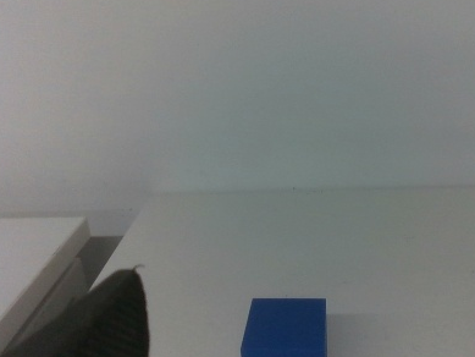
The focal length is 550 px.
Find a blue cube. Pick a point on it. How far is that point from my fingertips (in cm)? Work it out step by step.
Where the fingertips would meet: pixel (320, 298), depth: about 11.9 cm
Blue cube: pixel (286, 336), depth: about 34.6 cm
Forward = object depth - fingertip depth = 34.6 - 11.9 = 22.7 cm
Right of the fingertips: about -1.4 cm
Down from the fingertips: about 7.9 cm
Total distance = sqrt(forward^2 + right^2 + down^2) = sqrt(22.7^2 + (-1.4)^2 + 7.9^2) = 24.1 cm
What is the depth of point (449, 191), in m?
0.637
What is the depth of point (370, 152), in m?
0.640
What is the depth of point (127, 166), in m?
0.662
